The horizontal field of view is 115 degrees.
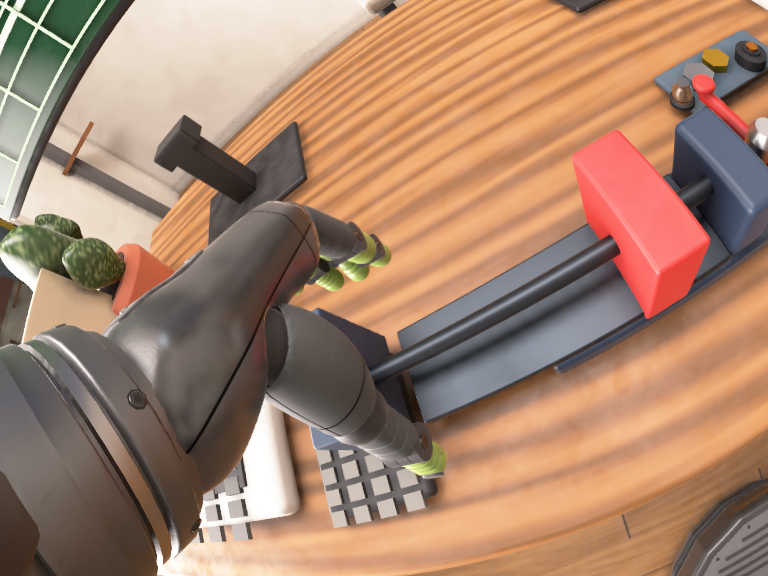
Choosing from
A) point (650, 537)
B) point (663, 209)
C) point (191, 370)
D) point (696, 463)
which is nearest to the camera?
point (191, 370)

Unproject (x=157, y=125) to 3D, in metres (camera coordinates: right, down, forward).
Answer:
(-1.898, -1.362, 2.624)

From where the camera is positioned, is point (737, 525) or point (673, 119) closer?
point (673, 119)

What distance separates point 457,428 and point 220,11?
116.57 inches

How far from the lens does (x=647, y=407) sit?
29.3 centimetres

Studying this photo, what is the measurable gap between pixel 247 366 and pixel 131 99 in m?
3.37

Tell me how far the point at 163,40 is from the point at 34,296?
2.55 m

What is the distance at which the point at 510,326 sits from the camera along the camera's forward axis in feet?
1.17

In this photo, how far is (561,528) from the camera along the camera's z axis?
0.970 feet

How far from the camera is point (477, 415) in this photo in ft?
1.28

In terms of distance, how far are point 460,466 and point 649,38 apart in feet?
2.15

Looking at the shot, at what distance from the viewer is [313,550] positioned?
433mm

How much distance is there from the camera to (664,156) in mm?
351

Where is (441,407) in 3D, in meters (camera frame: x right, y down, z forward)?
(0.058, 0.120, 0.368)

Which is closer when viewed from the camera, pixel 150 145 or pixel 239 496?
pixel 239 496

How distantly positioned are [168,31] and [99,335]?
3093 millimetres

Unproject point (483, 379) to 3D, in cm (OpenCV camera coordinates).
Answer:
(9.6, 8.8, 35.5)

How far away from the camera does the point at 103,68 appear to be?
202.7cm

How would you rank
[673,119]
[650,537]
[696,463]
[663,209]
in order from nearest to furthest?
[663,209] < [696,463] < [673,119] < [650,537]

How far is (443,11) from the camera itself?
0.69m

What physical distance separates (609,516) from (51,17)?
98.6cm

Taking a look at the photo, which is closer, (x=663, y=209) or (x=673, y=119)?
(x=663, y=209)

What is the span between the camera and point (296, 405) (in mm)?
101
